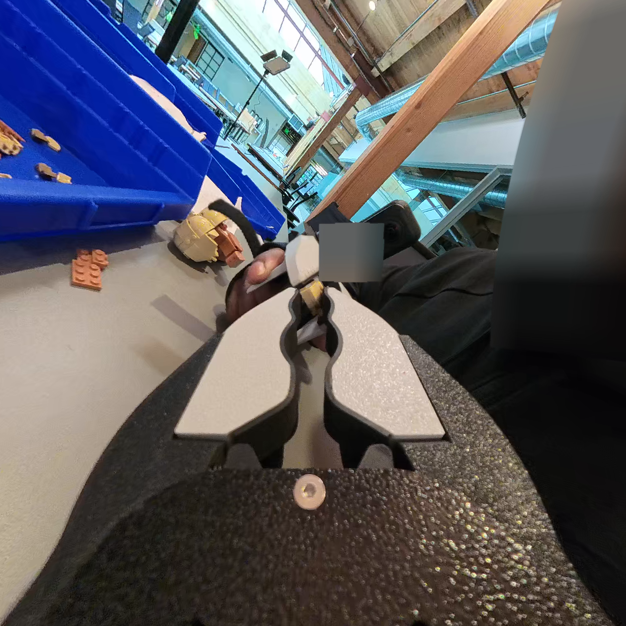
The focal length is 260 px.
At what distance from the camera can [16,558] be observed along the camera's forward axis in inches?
3.52

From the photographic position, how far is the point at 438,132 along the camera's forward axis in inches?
151.71

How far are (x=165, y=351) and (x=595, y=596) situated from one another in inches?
11.44

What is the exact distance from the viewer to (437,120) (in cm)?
142.6

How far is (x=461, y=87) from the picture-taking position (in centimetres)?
135.5

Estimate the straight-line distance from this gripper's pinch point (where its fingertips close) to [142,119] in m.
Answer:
0.290

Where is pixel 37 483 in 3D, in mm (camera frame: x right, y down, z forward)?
(-110, 68, 105)

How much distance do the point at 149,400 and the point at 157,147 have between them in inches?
12.35

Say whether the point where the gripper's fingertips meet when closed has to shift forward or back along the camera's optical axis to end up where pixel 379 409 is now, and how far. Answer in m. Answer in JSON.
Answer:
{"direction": "back", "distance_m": 0.074}

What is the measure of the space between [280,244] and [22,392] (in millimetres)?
174

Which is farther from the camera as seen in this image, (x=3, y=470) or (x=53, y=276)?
(x=53, y=276)

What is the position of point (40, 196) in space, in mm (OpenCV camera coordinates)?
(-147, -62, 141)

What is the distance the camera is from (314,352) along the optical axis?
36.8 centimetres

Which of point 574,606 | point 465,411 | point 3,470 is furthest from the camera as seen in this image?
point 3,470

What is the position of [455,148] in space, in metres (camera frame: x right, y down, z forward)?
(1.848, -2.141, 3.411)

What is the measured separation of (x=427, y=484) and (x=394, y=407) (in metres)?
0.021

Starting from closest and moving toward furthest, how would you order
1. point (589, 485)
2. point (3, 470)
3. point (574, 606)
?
1. point (574, 606)
2. point (3, 470)
3. point (589, 485)

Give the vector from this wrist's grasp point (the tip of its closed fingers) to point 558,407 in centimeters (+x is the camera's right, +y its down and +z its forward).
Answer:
(17.9, 8.0, 4.8)

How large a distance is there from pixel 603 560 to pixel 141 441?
0.235m

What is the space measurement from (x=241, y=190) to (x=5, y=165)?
0.759 meters

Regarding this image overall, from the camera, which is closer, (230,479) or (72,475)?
(230,479)

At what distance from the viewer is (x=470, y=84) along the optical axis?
4.448ft

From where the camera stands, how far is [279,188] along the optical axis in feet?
12.167

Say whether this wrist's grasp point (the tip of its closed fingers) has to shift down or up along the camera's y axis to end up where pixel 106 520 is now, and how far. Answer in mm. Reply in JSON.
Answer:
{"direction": "down", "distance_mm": 49}

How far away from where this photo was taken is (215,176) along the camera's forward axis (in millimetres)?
670

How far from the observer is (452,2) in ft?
8.747

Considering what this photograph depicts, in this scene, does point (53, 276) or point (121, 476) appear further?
point (53, 276)
